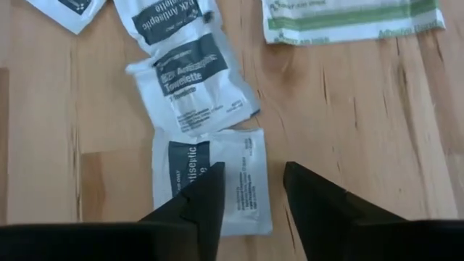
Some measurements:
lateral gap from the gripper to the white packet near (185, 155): Left: 3.1 cm
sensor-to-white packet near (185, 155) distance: 9.3 cm
